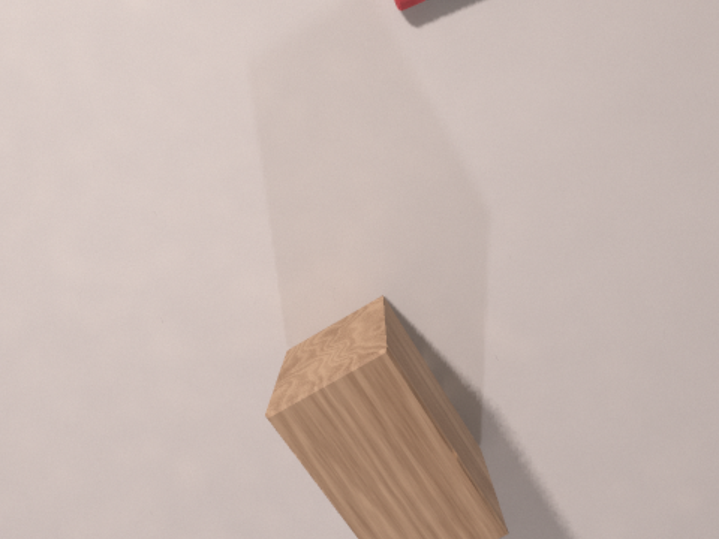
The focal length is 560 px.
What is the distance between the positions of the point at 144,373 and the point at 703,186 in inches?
11.24

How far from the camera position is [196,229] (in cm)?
26.8

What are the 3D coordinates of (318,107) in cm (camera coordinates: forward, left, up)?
(25.2, 1.8, 7.1)

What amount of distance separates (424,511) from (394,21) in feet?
0.678

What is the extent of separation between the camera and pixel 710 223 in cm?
26.3

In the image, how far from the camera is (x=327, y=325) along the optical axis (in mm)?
280

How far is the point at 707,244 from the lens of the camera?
26.6cm

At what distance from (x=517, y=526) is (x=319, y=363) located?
165 millimetres

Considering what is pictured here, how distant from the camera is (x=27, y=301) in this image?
27.9cm

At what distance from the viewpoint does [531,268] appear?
270 millimetres

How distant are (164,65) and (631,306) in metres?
0.244

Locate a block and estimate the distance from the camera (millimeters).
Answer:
(385, 445), 224 millimeters

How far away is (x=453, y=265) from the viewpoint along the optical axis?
10.65 inches

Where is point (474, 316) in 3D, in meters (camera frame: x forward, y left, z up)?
(0.277, -0.057, -0.024)

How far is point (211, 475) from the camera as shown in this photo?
0.998 ft
